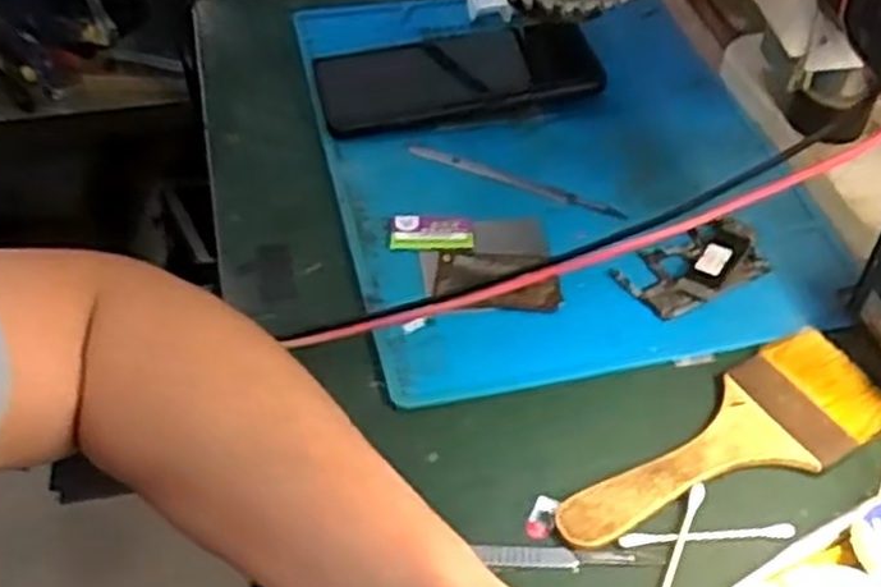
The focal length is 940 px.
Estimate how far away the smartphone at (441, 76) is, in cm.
56.6
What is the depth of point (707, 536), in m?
0.38
